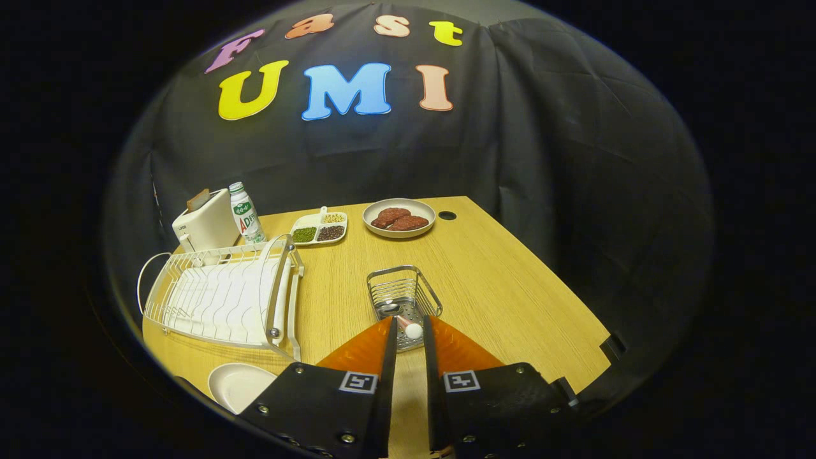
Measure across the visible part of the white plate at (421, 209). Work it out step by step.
Actual size ≈ 20.4 cm
Edge pixels: (363, 218), (435, 218)
Apparent size = 435 - 363 = 72 px
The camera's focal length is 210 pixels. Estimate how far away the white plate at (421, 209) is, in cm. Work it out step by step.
Depth = focal length × actual size / apparent size = 210 × 20.4 / 72 = 59.5 cm
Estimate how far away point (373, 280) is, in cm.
38.5
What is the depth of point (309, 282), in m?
0.37
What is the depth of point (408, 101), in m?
0.69
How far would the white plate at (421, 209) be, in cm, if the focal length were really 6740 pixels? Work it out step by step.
Depth = focal length × actual size / apparent size = 6740 × 20.4 / 72 = 1909.7 cm
